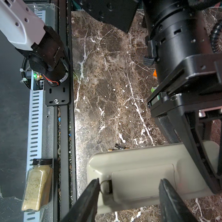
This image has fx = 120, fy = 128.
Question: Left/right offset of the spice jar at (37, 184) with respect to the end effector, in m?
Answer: 0.209 left

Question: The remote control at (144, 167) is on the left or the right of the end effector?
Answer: right

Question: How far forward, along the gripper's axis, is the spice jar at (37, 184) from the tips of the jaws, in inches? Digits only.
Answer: 5.2

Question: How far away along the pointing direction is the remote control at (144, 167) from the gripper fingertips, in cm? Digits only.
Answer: 1.7

